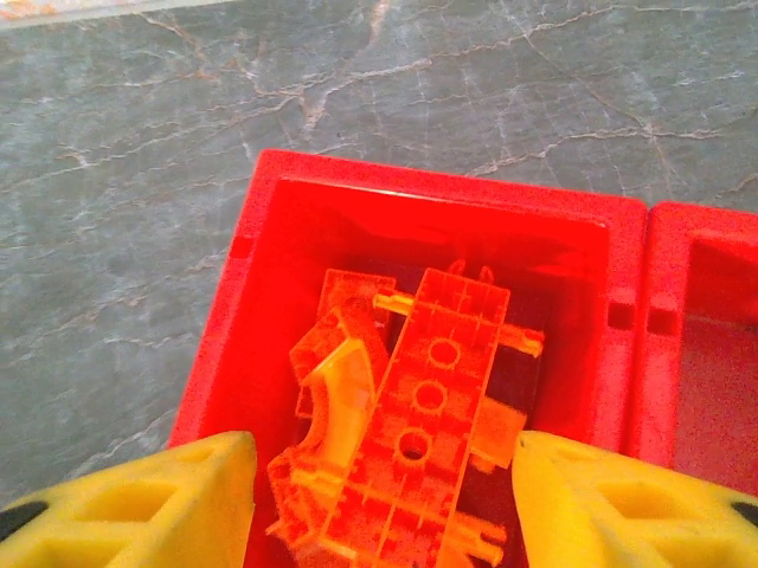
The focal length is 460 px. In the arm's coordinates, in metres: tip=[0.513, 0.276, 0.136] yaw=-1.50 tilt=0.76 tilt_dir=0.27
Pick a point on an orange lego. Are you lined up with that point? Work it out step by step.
Orange lego: pixel (367, 491)
Going straight down, the gripper lands at: (416, 441)
Error right in the image ≈ -0.016 m
Error up in the image ≈ -0.014 m
Image right, in the arm's axes = (cos(yaw), sin(yaw)) = (cos(-1.50), sin(-1.50)) = (0.071, -0.997)
Image up, in the arm's axes = (-sin(yaw), cos(yaw)) = (0.997, 0.071)
Move = error right × image right + error up × image up = -0.016 × (0.071, -0.997) + (-0.014) × (0.997, 0.071) = (-0.015, 0.015) m
Target = tip + move = (0.513, 0.276) + (-0.015, 0.015) = (0.498, 0.291) m
Length of the move = √((-0.015)² + 0.015²) = 0.021 m
Lined up (within 0.02 m)? 0.021 ≥ 0.02, so no
